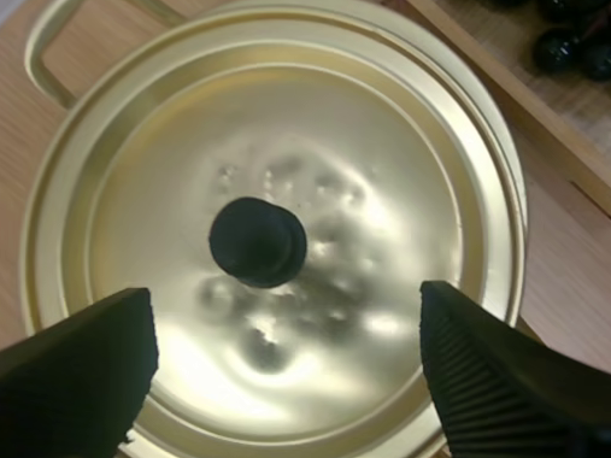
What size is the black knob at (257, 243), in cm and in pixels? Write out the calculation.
Physical size ~ 2.4 cm
Opposite edges: (242, 283), (273, 205)
Size in pixels = sqrt((273 - 242)**2 + (283 - 205)**2) = 84 px
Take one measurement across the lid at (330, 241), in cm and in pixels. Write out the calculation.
Physical size ~ 17.3 cm
Opposite edges: (22, 241), (523, 241)
Size in pixels = 523 - 22 = 501 px
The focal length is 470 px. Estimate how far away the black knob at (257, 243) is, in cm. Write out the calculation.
Depth = focal length * physical size / size in pixels = 470 * 2.4 / 84 = 13.4 cm
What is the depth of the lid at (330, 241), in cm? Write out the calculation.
Depth = focal length * physical size / size in pixels = 470 * 17.3 / 501 = 16.2 cm
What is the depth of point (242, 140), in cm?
16.8
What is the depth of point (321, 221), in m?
0.160
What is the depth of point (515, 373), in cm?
6.9
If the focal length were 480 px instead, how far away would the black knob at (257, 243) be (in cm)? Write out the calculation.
Depth = focal length * physical size / size in pixels = 480 * 2.4 / 84 = 13.7 cm
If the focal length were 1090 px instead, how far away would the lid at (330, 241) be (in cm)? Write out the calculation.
Depth = focal length * physical size / size in pixels = 1090 * 17.3 / 501 = 37.6 cm
